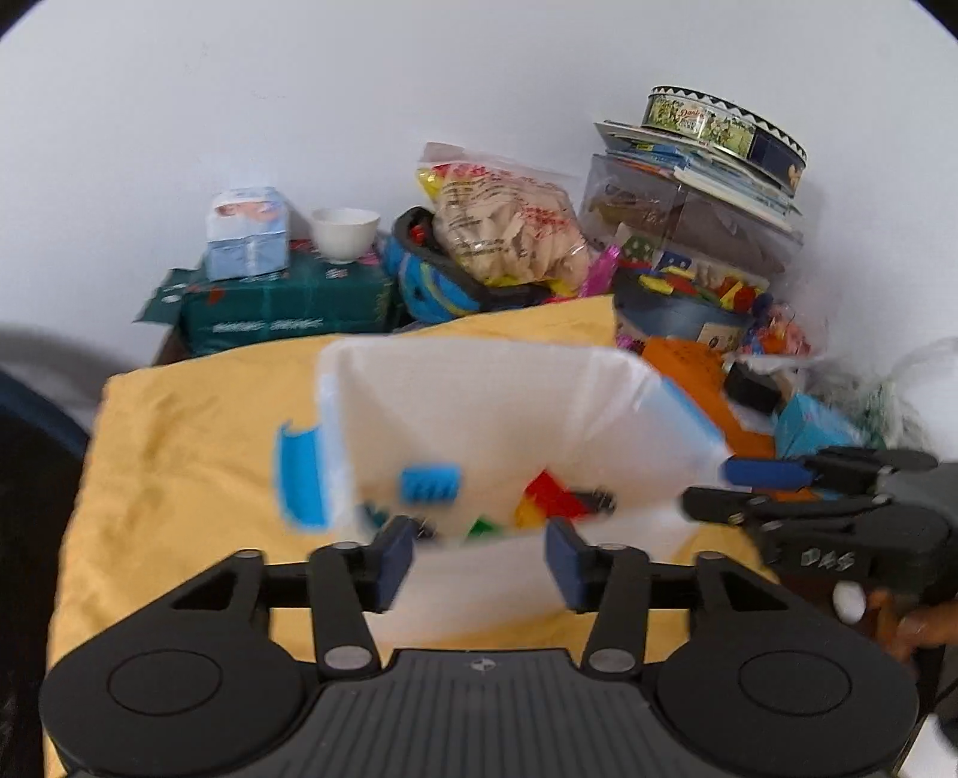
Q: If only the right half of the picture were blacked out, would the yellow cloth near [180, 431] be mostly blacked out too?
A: No
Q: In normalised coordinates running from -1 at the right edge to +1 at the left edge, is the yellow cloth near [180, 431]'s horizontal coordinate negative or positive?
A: Positive
